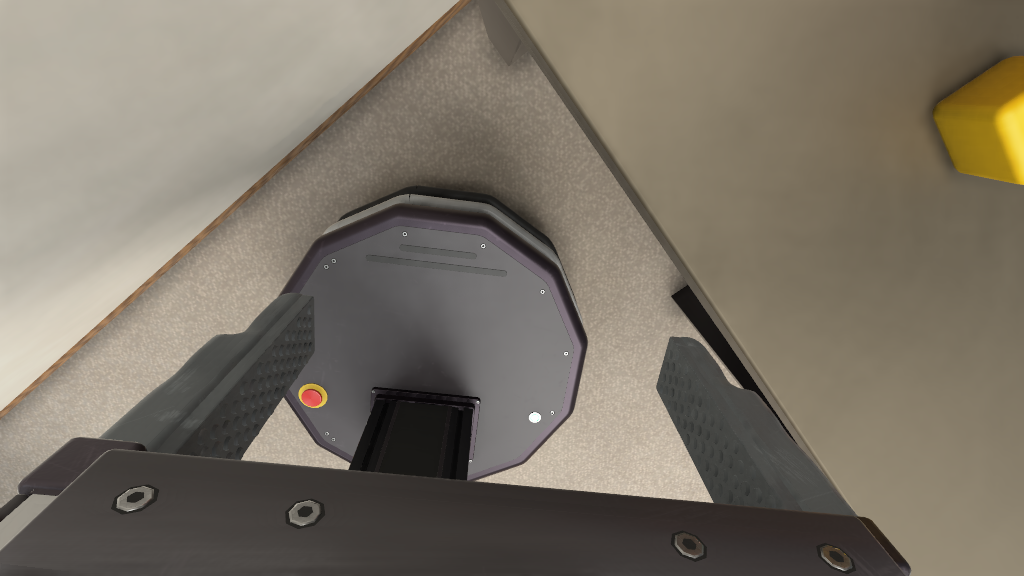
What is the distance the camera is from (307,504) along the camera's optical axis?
0.066 meters

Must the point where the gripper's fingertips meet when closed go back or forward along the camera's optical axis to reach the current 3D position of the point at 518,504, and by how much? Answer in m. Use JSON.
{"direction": "back", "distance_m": 0.092}

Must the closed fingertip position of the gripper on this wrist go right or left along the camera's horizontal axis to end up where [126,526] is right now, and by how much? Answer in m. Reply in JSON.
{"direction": "left", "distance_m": 0.039}

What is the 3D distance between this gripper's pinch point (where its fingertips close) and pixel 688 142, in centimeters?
10.1

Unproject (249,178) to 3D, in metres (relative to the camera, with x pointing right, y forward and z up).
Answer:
(-0.418, 0.813, 0.174)

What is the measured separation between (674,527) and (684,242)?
5.63 inches

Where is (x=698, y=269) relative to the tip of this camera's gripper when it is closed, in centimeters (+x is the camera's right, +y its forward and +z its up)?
(8.0, 3.9, 2.5)

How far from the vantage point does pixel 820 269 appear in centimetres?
20.2

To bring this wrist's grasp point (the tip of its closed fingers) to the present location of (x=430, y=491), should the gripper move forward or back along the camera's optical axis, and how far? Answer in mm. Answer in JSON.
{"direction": "back", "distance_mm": 92}

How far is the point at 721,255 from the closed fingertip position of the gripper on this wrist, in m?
0.100

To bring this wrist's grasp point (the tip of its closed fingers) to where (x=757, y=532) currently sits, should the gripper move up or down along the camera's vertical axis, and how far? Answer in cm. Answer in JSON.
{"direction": "down", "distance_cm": 1.7}

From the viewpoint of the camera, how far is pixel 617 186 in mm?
990

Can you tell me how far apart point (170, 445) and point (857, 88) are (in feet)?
0.731

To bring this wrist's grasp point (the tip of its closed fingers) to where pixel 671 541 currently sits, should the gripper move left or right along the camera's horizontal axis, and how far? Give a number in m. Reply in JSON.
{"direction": "right", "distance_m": 0.028}

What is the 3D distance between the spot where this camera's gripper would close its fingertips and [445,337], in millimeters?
662

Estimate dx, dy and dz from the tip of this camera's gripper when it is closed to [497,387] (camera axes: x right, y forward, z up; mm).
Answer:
(-18, 688, -148)

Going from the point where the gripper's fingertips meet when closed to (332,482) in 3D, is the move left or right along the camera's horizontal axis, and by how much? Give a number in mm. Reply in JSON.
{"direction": "left", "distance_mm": 19}

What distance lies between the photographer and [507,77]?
0.913 metres

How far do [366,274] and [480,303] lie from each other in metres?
0.178

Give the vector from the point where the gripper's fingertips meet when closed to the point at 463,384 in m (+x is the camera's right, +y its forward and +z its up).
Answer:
(-0.074, 0.685, -0.143)
